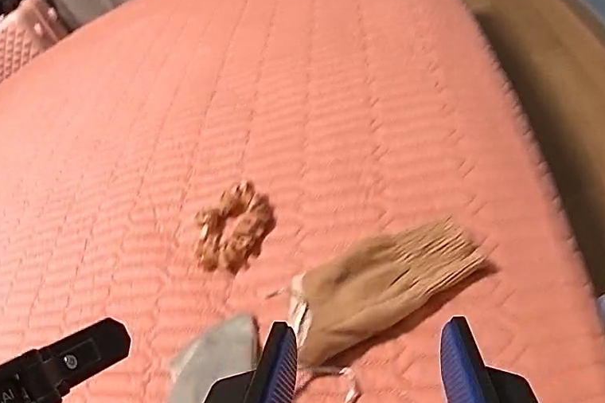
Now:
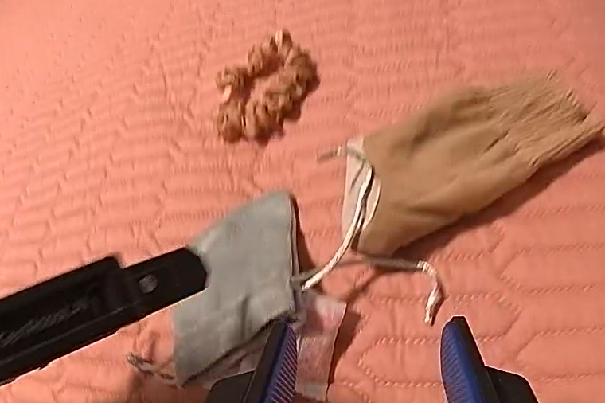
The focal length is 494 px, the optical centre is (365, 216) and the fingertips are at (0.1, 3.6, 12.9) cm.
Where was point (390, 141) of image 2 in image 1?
[319, 280]
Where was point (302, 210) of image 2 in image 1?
[262, 328]
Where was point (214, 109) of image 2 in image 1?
[195, 243]
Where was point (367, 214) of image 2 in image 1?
[302, 335]
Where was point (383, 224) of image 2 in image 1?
[313, 343]
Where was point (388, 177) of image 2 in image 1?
[317, 308]
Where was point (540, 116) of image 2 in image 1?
[435, 254]
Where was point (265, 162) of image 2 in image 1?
[234, 289]
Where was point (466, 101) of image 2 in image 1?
[376, 247]
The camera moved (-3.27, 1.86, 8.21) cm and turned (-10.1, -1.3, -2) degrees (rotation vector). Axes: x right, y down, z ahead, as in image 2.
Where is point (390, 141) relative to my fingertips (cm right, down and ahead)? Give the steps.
Match in image 1: (319, 280)
Lens distortion: small
Without the rotation = (319, 280) rotated by (10.1, 1.3, 2) degrees = (330, 191)
Shift in x = 330 - 390 = -60 px
Pixels from centre = 330 - 365 = -35 px
Depth = (focal length * move right - pixels from centre * move ahead) / shift = (494 * (-3.27) - (-35) * 8.21) / (-60) = (-1615.38 - (-287.35)) / (-60) = -1328.03 / (-60) = 22.1 cm
Right of the camera = (x - centre x) * depth / focal length = (390 - 365) * 22.1 / 494 = 1.1 cm
Down from the camera = (y - centre y) * depth / focal length = (141 - 216) * 22.1 / 494 = -3.4 cm
From the fingertips = (right, down, depth) - fingertips = (1.1, -3.4, 22.1) - (0.1, 3.6, 12.9) = (1.0, -7.0, 9.2) cm
If I closed now, would that point be between the fingertips? no
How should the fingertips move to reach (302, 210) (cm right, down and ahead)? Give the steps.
Match in image 1: (262, 328)
Lens distortion: too large to triangulate
Depth ≈ 25.4 cm
Right of the camera = (x - centre x) * depth / focal length = (302 - 365) * 25.4 / 494 = -3.2 cm
Down from the camera = (y - centre y) * depth / focal length = (210 - 216) * 25.4 / 494 = -0.3 cm
From the fingertips = (right, down, depth) - fingertips = (-3.2, -0.3, 25.4) - (0.1, 3.6, 12.9) = (-3.3, -3.9, 12.5) cm
If I closed now, would that point be between the fingertips? no
